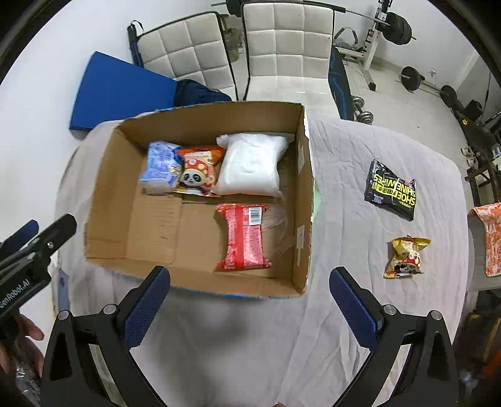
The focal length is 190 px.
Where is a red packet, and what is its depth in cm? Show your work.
Pixel: (244, 237)
Opposite edges: (242, 204), (243, 270)
Apparent span = √((243 − 242)² + (270 − 204)²) = 66 px
Actual span ≈ 9.8 cm
Depth = focal length × actual span / apparent span = 190 × 9.8 / 66 = 28.2 cm
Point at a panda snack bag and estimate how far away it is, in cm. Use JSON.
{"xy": [197, 174], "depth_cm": 29.7}
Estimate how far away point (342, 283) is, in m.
0.09
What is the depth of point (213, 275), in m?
0.28
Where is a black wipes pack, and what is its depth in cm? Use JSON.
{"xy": [391, 194], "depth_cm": 28.6}
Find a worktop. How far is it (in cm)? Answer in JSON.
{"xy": [344, 175], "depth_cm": 31.4}
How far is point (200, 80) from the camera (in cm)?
73.4
